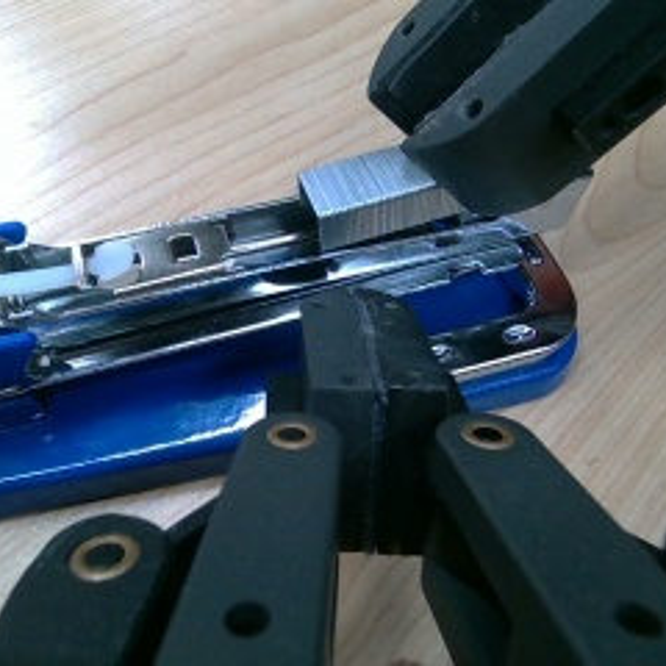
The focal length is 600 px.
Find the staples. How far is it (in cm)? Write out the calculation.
Pixel: (376, 195)
Opposite edges: (367, 152), (390, 232)
Apparent size = √((390 - 367)² + (232 - 152)²) = 83 px
Real size ≈ 1.4 cm
Depth = focal length · real size / apparent size = 600 · 1.4 / 83 = 10.1 cm
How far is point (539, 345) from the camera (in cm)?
11.7
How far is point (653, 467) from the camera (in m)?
0.12
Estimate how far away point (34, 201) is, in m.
0.15
